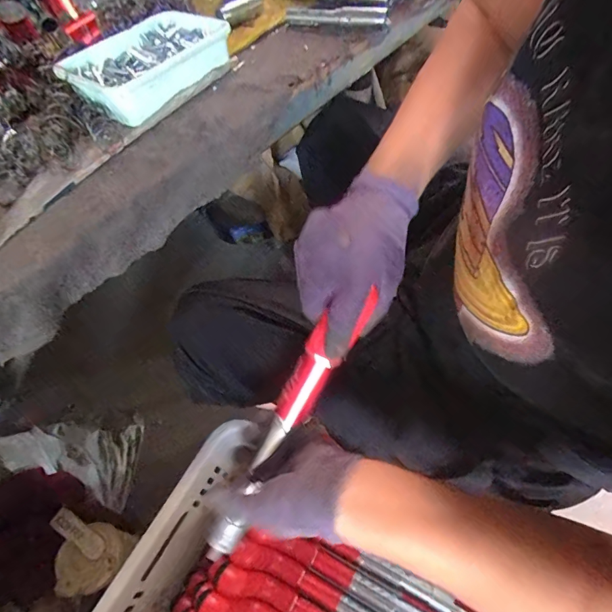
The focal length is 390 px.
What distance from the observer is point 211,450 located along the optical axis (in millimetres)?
513

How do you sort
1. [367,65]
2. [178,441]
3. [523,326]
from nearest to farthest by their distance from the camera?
[523,326]
[367,65]
[178,441]

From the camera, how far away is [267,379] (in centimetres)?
47.9

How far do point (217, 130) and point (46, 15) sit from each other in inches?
15.96

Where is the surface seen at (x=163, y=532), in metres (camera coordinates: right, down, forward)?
(-0.176, 0.281, 0.479)

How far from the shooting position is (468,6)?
13.23 inches

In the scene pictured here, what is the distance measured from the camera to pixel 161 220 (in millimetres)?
423

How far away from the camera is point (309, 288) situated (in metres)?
0.31

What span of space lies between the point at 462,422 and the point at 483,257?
0.693 feet

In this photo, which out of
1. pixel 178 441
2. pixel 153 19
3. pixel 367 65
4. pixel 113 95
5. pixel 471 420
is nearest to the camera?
pixel 471 420

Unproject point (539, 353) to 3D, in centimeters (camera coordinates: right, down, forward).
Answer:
(11.4, 2.3, 18.6)

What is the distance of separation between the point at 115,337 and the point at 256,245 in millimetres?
454

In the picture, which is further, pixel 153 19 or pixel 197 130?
pixel 153 19

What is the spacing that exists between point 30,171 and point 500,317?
1.457 feet

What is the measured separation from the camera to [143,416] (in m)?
0.83

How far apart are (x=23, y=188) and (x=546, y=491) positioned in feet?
1.89

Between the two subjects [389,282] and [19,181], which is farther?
[19,181]

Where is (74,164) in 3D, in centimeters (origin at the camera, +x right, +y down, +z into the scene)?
(-22.9, -14.0, 40.6)

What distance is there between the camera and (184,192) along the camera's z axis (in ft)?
1.39

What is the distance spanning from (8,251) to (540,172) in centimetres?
40.7

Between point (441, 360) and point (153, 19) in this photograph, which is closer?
point (441, 360)

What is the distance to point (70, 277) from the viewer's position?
37.2cm

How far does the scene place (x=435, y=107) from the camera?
1.112 feet
